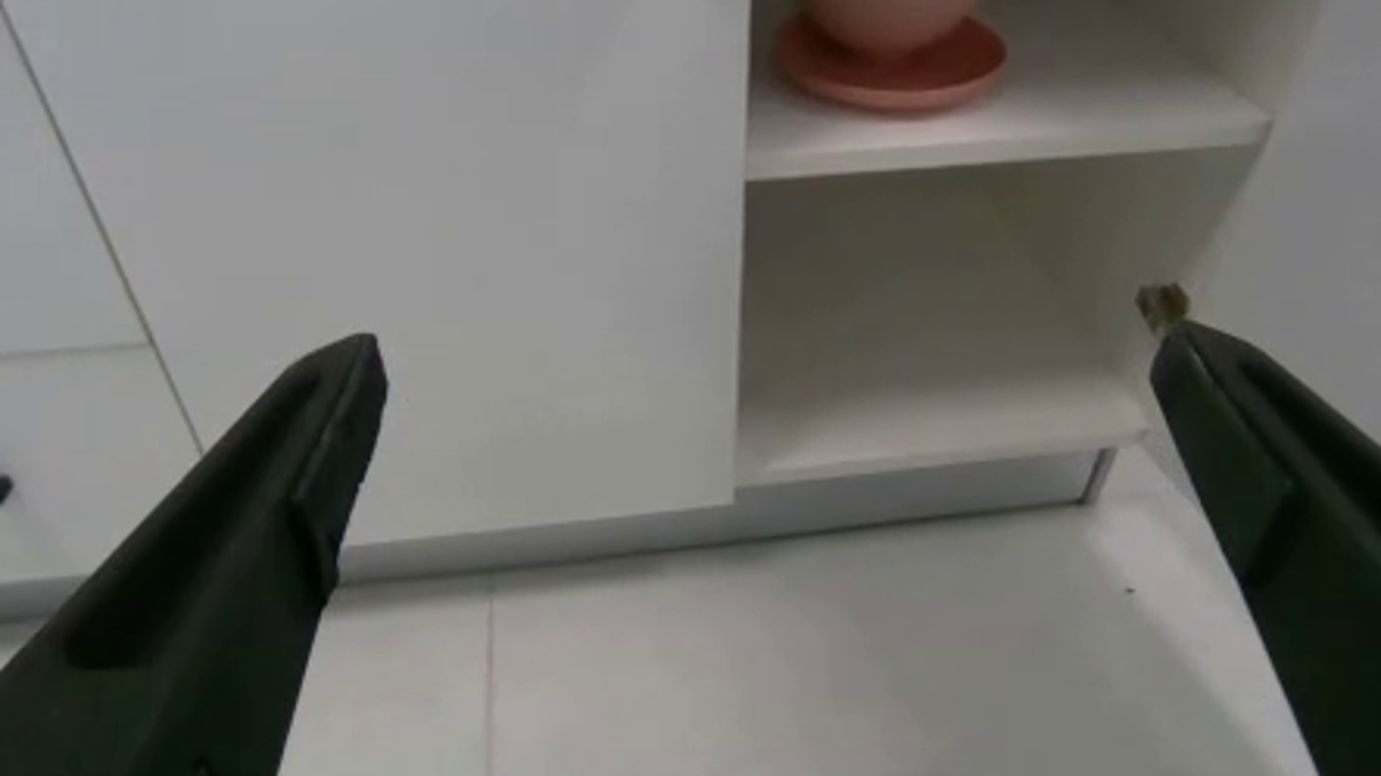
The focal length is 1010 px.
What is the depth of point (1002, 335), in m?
0.95
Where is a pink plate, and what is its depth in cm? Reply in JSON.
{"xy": [946, 73], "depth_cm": 71.7}
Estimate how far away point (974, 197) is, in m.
1.09
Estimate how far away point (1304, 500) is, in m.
0.10
